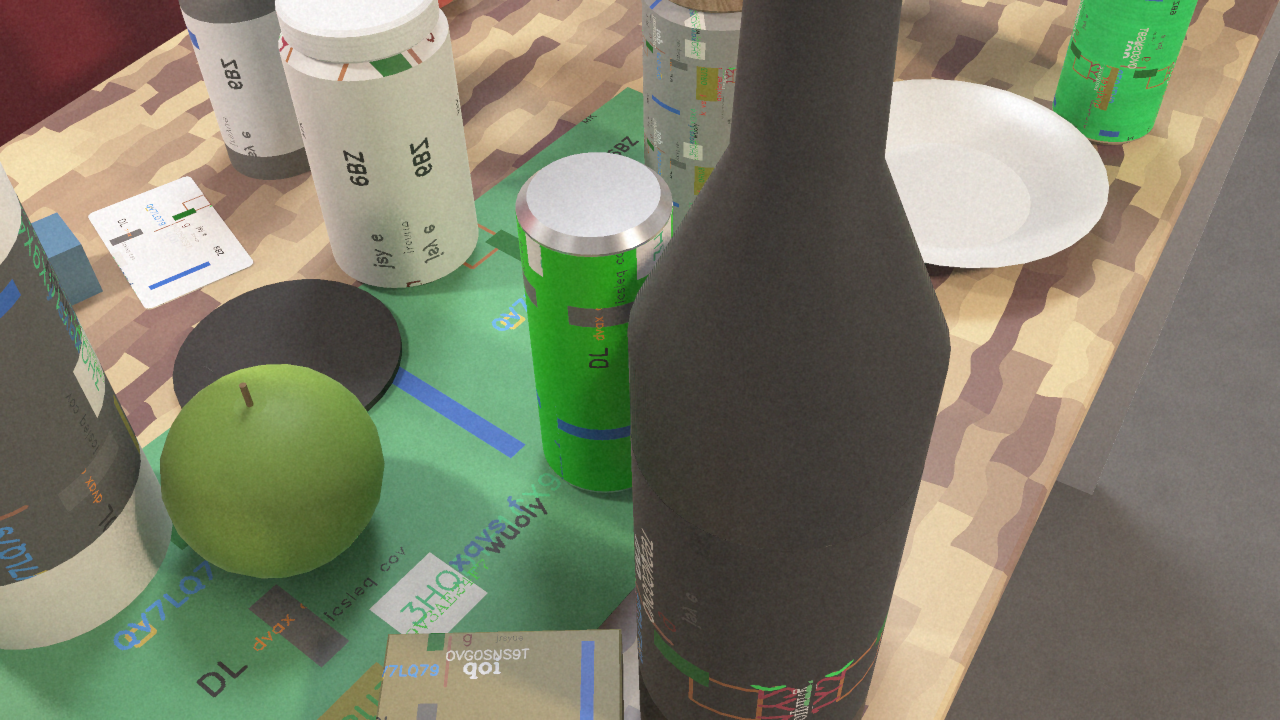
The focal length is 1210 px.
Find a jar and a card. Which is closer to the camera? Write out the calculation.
Jar: at (382, 135), depth ≈ 50.1 cm
Card: at (169, 242), depth ≈ 59.6 cm
Depths: 50.1 < 59.6
Closer to the camera: jar
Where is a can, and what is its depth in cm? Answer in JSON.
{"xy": [587, 303], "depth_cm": 40.6}
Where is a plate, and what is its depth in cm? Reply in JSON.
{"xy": [990, 174], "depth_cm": 61.7}
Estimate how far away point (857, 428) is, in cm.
26.0
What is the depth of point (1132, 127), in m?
0.63
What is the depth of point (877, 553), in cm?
30.2
